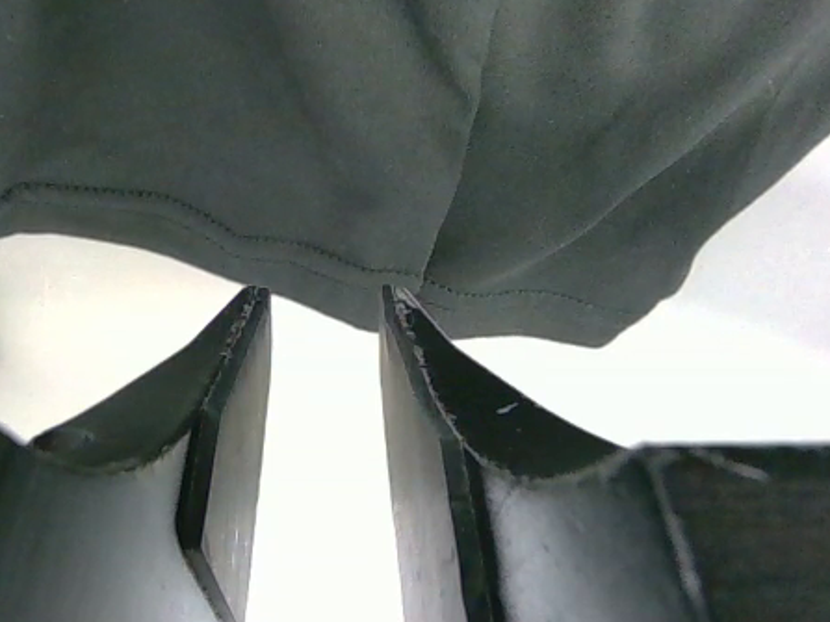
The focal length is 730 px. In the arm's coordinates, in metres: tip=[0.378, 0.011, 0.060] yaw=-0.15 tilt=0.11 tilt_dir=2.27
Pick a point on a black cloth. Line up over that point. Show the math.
Black cloth: pixel (466, 36)
Where the gripper would land: (332, 219)
Offset right in the picture ≈ 0.026 m
Offset up in the picture ≈ 0.044 m
Picture right, in the arm's axes = (cos(yaw), sin(yaw)) = (cos(-0.15), sin(-0.15)) = (0.989, -0.149)
Picture up, in the arm's axes = (-sin(yaw), cos(yaw)) = (0.149, 0.989)
Move = offset right × picture right + offset up × picture up = 0.026 × (0.989, -0.149) + 0.044 × (0.149, 0.989) = (0.032, 0.040) m
Target = tip + move = (0.378, 0.011) + (0.032, 0.040) = (0.410, 0.051) m
Distance to move = √(0.032² + 0.040²) = 0.051 m
Lined up before moving (within 0.02 m)? 0.051 ≥ 0.02, so no
